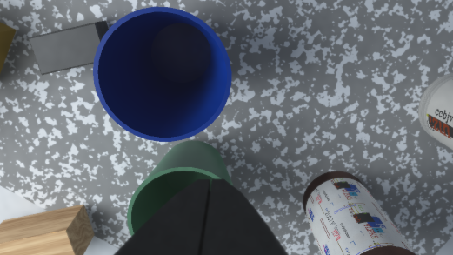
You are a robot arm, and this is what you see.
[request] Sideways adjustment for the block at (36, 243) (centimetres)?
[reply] Estimate: 16.8 centimetres to the left.
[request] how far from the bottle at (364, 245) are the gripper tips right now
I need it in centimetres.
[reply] 17.0 centimetres in a straight line.
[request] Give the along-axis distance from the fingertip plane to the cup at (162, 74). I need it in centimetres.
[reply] About 19.8 centimetres along the axis.
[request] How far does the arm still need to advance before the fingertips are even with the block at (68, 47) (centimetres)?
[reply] About 17.2 centimetres, forward only.
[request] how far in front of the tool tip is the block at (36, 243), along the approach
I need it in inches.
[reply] 6.1 inches forward.
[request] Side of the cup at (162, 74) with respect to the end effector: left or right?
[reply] Looks like left.
